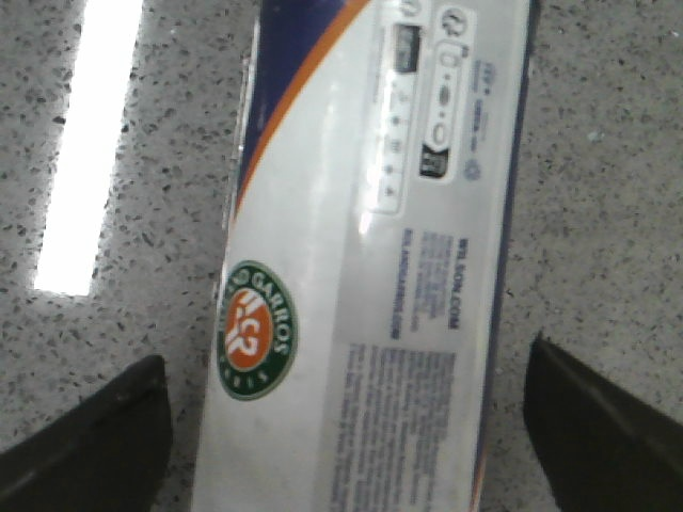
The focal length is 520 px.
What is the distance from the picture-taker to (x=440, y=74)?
0.294 ft

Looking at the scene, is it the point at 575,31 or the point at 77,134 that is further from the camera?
the point at 575,31

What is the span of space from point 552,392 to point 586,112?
14.0cm

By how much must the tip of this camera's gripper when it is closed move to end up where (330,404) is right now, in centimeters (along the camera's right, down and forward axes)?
(-0.4, -0.5, -3.0)

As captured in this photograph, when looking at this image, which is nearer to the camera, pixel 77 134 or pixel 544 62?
pixel 77 134

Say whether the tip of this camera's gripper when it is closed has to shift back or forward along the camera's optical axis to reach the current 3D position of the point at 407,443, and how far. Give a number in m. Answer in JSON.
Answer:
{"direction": "back", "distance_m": 0.027}

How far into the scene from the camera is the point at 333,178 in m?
0.09

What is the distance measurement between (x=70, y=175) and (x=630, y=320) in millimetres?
210

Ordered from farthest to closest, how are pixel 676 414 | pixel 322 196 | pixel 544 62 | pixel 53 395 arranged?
pixel 676 414, pixel 544 62, pixel 53 395, pixel 322 196

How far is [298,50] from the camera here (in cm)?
8.8

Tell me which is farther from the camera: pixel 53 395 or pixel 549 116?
pixel 549 116

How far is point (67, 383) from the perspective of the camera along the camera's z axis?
0.16 meters

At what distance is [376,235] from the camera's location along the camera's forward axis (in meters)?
0.09

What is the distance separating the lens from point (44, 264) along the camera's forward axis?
0.509ft

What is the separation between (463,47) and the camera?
0.299 feet

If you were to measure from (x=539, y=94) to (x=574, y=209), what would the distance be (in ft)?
0.15

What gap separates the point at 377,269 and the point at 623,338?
0.551 ft

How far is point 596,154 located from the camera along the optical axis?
0.21 metres

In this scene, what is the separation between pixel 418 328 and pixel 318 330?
1.7 centimetres

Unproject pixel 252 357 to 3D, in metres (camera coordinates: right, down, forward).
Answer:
(-0.015, 0.019, 0.090)

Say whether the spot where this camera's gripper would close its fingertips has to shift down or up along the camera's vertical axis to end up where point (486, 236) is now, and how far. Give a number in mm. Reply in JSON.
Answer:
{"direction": "up", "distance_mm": 33}

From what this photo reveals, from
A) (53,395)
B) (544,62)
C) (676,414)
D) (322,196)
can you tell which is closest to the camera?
(322,196)

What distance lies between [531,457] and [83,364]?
6.37 inches

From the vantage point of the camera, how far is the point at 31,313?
0.15 meters

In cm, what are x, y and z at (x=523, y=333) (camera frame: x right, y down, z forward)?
(7.0, 3.4, 19.9)

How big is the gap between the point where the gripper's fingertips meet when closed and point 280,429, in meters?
0.03

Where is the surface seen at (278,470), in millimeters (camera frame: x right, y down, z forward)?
(-10, 38, 88)
